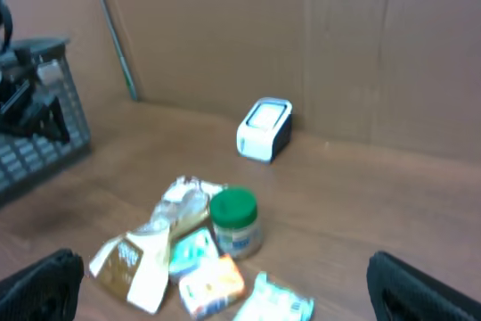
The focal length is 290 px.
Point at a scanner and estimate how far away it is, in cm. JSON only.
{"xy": [264, 129], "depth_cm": 59.7}
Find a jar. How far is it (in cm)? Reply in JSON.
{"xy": [234, 221], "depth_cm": 37.8}
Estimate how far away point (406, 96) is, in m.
0.521
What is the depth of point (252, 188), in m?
0.549
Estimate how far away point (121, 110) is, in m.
1.008
